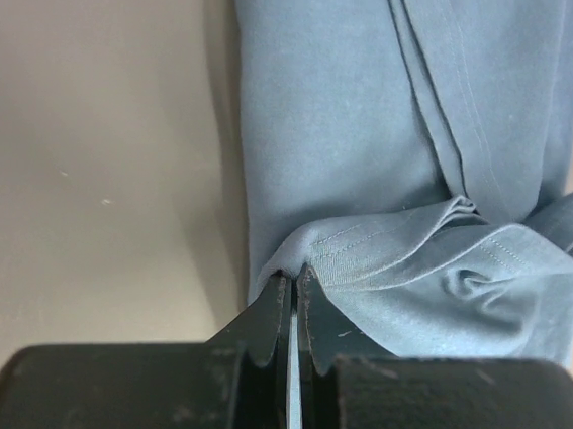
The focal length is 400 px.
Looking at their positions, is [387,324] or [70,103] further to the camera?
[387,324]

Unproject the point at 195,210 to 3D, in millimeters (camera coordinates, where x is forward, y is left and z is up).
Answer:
(154, 35, 2)

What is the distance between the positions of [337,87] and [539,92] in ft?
0.383

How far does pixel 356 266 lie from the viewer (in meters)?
0.163

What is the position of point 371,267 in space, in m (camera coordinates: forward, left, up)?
(0.166, -0.036, -0.023)

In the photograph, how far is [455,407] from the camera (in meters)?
0.030

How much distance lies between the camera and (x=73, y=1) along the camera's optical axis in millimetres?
119

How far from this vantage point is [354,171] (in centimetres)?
16.9

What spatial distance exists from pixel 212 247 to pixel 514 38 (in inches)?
6.74

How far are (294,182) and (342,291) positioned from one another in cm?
5.1

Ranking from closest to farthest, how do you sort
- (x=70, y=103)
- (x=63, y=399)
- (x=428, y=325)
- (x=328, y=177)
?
(x=63, y=399) → (x=70, y=103) → (x=328, y=177) → (x=428, y=325)

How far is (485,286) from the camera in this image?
0.200 meters

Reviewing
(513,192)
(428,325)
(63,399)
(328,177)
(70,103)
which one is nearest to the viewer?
(63,399)

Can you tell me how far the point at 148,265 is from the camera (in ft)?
0.501

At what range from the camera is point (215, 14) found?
0.450 feet

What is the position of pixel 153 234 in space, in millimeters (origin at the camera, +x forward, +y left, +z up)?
(150, 50, -8)

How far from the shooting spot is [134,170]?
0.460ft

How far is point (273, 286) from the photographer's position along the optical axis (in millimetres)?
119

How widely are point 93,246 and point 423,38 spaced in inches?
6.09

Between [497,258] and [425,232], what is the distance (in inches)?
1.87

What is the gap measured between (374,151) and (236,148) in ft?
0.197

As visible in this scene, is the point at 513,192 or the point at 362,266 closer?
the point at 362,266

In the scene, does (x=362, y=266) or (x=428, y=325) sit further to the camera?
(x=428, y=325)
